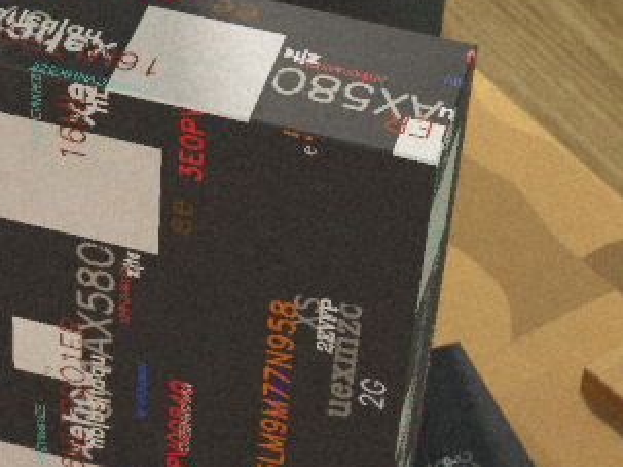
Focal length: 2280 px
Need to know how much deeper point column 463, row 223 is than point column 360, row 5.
22.0 centimeters.

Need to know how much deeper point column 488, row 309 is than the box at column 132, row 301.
32.1 centimeters.

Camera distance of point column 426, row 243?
62.4 centimeters.

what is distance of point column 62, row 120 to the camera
62.7 centimeters.

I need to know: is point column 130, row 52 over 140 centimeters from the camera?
No.

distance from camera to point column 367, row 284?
63.8 centimeters.

